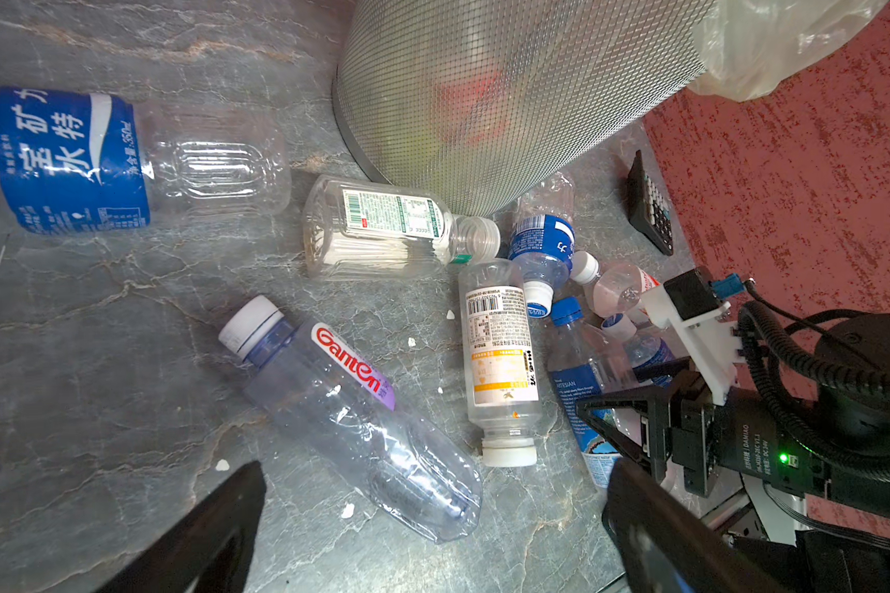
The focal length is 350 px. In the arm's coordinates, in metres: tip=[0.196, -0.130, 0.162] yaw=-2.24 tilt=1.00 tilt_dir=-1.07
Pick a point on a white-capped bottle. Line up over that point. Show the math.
White-capped bottle: at (500, 372)
Where the gripper would land: (298, 465)
Gap right in the picture ≈ 0.124 m
Gap up in the picture ≈ 0.057 m
Picture right, in the arm's axes = (cos(yaw), sin(yaw)) = (cos(-2.24), sin(-2.24)) = (-0.620, -0.784)
Picture up, in the arm's axes = (-sin(yaw), cos(yaw)) = (0.784, -0.620)
Move = gap right · picture right + gap up · picture up = 0.124 · (-0.620, -0.784) + 0.057 · (0.784, -0.620) = (-0.032, -0.133) m
Goal = tip + move = (0.196, -0.130) + (-0.032, -0.133) = (0.164, -0.263) m
Length of the move = √((-0.032)² + (-0.133)²) = 0.137 m
Already lined up (within 0.02 m)? 0.137 ≥ 0.02, so no
